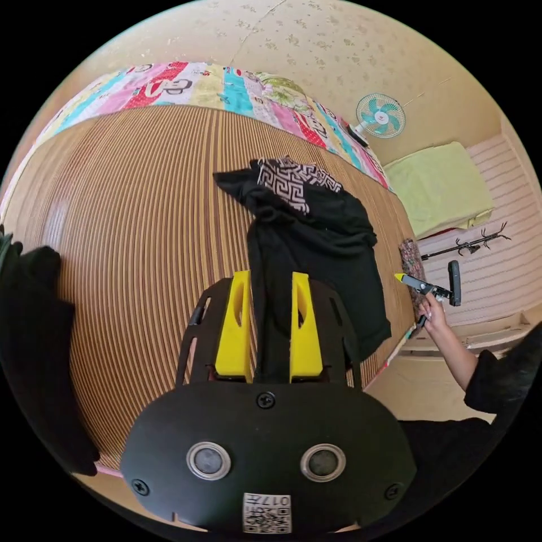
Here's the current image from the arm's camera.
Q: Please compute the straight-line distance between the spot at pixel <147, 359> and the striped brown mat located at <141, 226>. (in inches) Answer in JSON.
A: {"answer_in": 7.3}
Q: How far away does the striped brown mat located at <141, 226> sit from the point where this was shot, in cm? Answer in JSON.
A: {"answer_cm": 17.7}
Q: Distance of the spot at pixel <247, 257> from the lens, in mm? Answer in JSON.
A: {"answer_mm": 249}
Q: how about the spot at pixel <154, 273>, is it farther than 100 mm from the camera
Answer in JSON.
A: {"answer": true}
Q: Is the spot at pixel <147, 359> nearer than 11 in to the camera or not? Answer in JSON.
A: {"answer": true}
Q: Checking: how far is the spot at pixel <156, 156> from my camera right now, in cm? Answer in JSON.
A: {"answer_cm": 19.4}
